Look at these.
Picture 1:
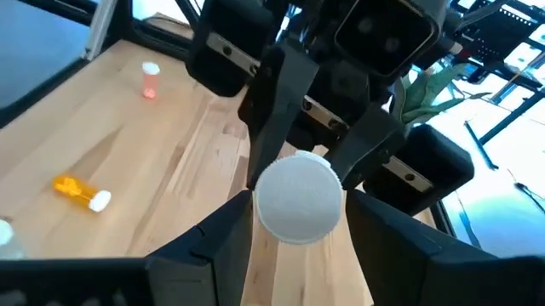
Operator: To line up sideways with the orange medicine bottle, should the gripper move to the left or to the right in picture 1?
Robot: left
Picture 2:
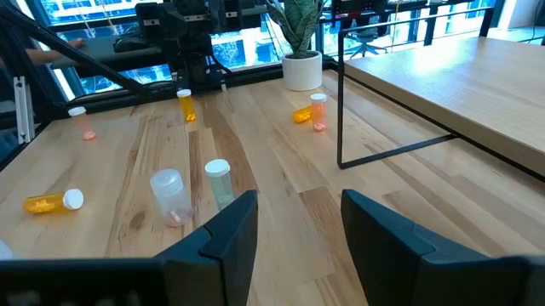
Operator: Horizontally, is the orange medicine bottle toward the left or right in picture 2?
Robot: left
